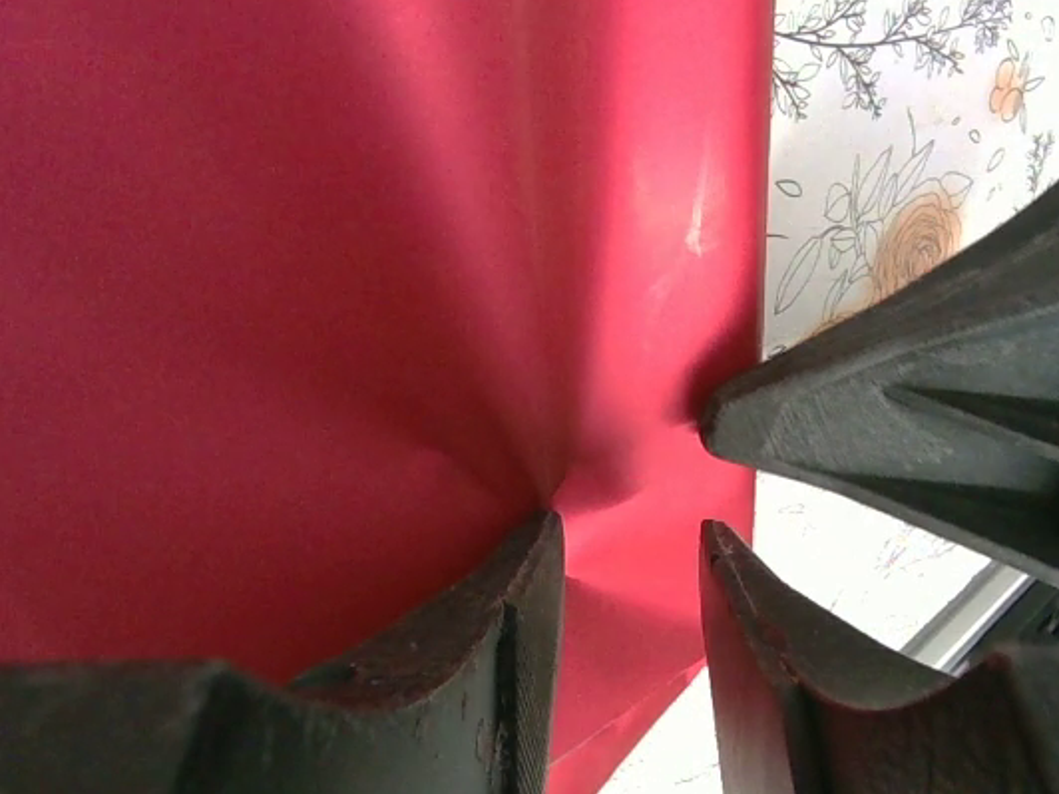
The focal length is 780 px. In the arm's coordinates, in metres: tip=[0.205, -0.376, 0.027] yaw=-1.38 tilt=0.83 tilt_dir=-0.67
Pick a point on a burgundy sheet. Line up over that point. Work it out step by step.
Burgundy sheet: at (379, 241)
Where the gripper would land: (594, 512)
Gap right in the picture ≈ -0.040 m
Gap up in the picture ≈ 0.058 m
Picture right, in the arm's axes = (cos(yaw), sin(yaw)) = (cos(-1.38), sin(-1.38)) = (0.190, -0.982)
Picture up, in the arm's axes = (-sin(yaw), cos(yaw)) = (0.982, 0.190)
Move = gap right * picture right + gap up * picture up = -0.040 * (0.190, -0.982) + 0.058 * (0.982, 0.190) = (0.049, 0.050) m
Target = tip + move = (0.205, -0.376) + (0.049, 0.050) = (0.254, -0.326) m
Distance to move = sqrt(0.049^2 + 0.050^2) = 0.070 m
Lined up before moving (within 0.02 m)? 0.070 >= 0.02, so no
